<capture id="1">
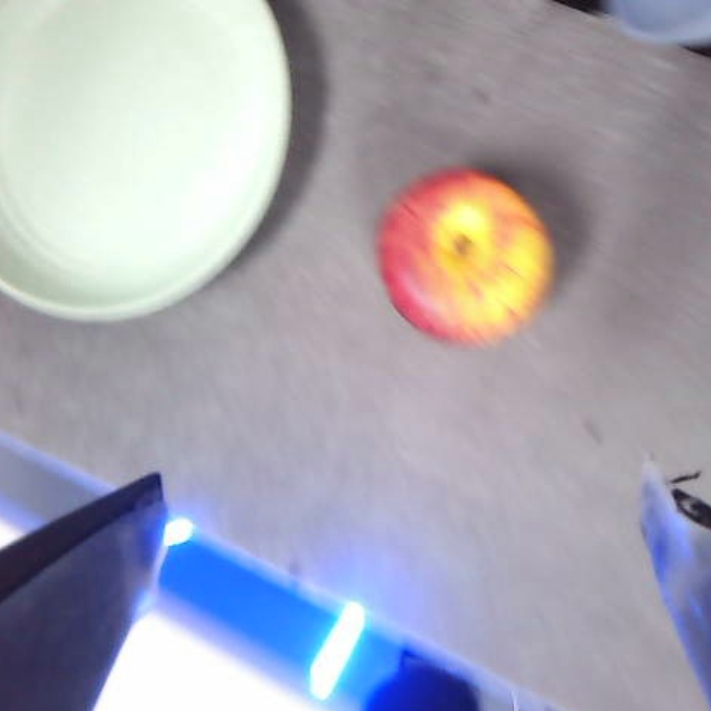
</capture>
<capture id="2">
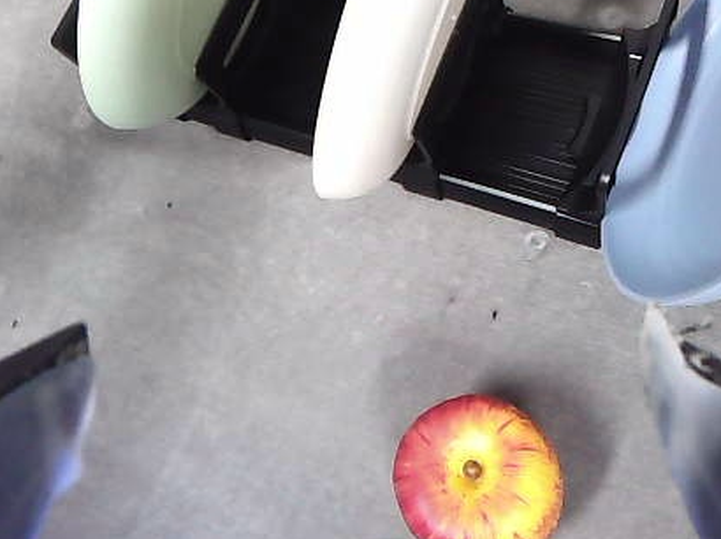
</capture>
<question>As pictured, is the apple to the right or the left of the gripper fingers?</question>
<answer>Right</answer>
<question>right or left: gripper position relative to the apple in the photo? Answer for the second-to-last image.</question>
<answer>Left</answer>
